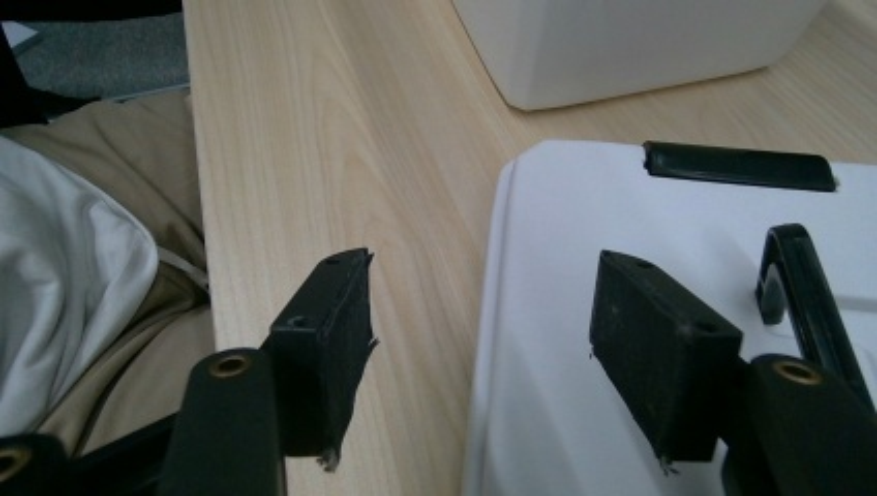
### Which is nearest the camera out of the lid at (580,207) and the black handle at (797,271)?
The black handle.

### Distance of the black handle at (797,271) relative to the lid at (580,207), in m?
0.072m.

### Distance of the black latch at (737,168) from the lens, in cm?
17.3cm.

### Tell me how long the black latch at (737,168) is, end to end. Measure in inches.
2.7in.

